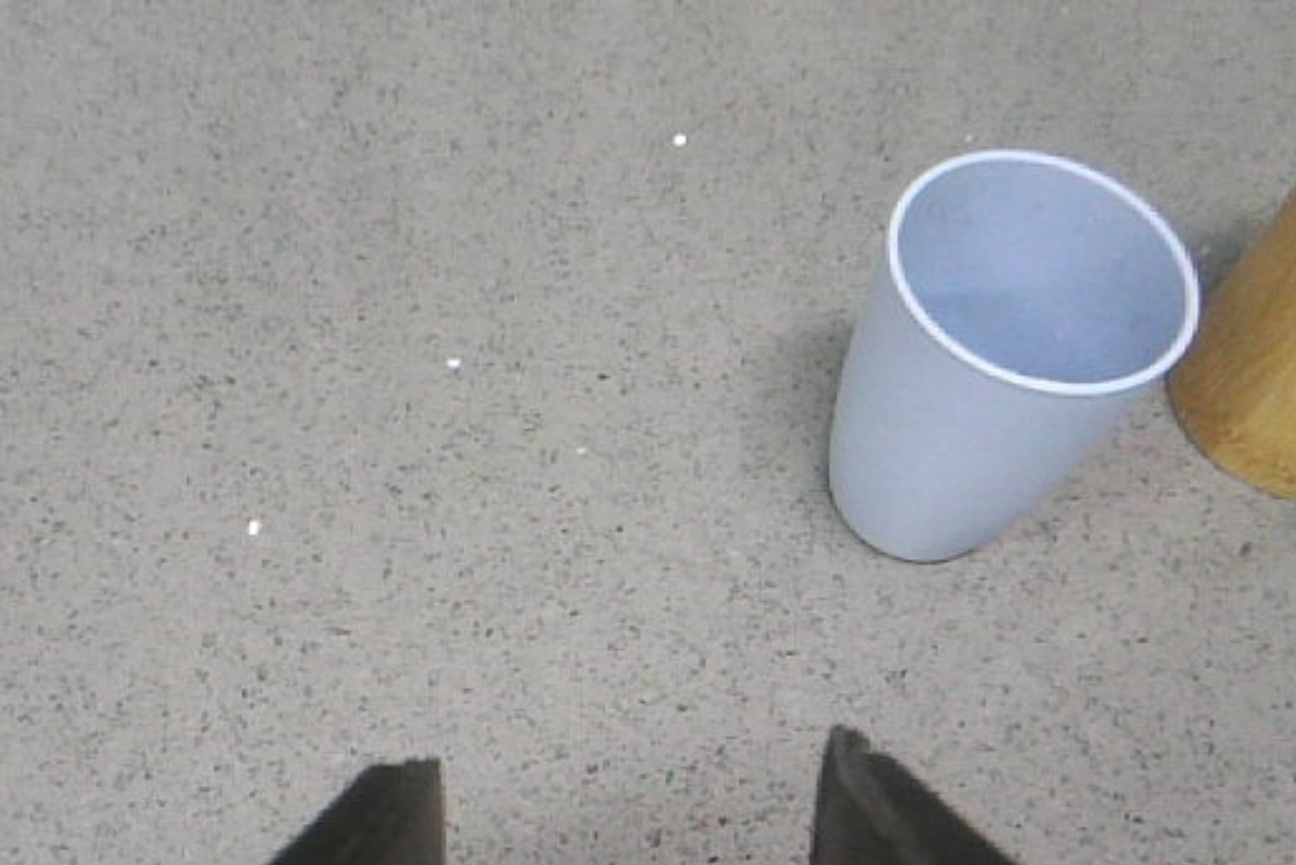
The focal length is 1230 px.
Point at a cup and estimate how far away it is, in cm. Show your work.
Position in the image: (1032, 301)
Endpoints: (835, 499), (1122, 187)
Apparent span = sqrt((1122 - 835)**2 + (499 - 187)**2) = 424 px
Real span ~ 11.4 cm
Distance = focal length * real span / apparent span = 1230 * 11.4 / 424 = 33.1 cm
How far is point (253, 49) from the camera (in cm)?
46.8
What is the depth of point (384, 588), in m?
0.360
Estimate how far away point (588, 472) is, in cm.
38.8
